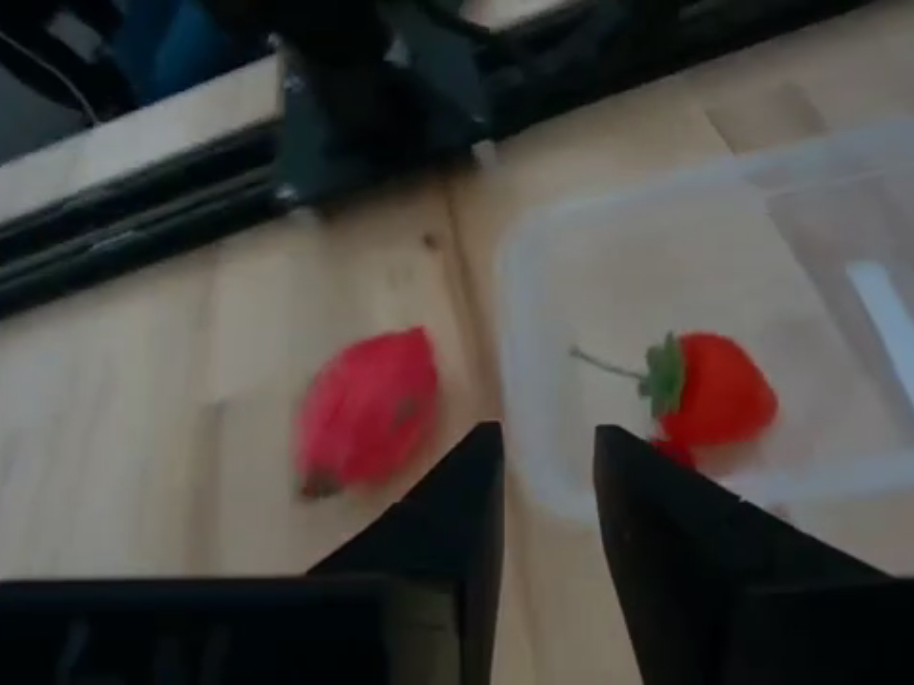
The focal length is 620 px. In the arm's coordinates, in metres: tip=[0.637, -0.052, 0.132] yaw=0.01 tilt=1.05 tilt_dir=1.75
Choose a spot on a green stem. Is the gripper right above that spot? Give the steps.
Green stem: pixel (600, 364)
Going straight down, the gripper lands at: (630, 626)
Error right in the picture ≈ 0.003 m
Error up in the picture ≈ 0.098 m
Picture right, in the arm's axes = (cos(yaw), sin(yaw)) = (cos(0.01), sin(0.01)) = (1.000, 0.010)
Picture up, in the arm's axes = (-sin(yaw), cos(yaw)) = (-0.010, 1.000)
Move = error right * picture right + error up * picture up = 0.003 * (1.000, 0.010) + 0.098 * (-0.010, 1.000) = (0.002, 0.098) m
New position = tip + move = (0.637, -0.052) + (0.002, 0.098) = (0.639, 0.046) m
Distance to move = sqrt(0.002^2 + 0.098^2) = 0.098 m
Lined up (within 0.02 m)? 0.098 >= 0.02, so no
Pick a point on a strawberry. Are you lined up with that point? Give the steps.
Strawberry: pixel (364, 421)
Going straight down, the gripper lands at: (630, 626)
Error right in the picture ≈ -0.081 m
Error up in the picture ≈ 0.066 m
Picture right, in the arm's axes = (cos(yaw), sin(yaw)) = (cos(0.01), sin(0.01)) = (1.000, 0.010)
Picture up, in the arm's axes = (-sin(yaw), cos(yaw)) = (-0.010, 1.000)
Move = error right * picture right + error up * picture up = -0.081 * (1.000, 0.010) + 0.066 * (-0.010, 1.000) = (-0.082, 0.065) m
New position = tip + move = (0.637, -0.052) + (-0.082, 0.065) = (0.555, 0.013) m
Distance to move = sqrt((-0.082)^2 + 0.065^2) = 0.105 m
Lined up (within 0.02 m)? 0.105 >= 0.02, so no
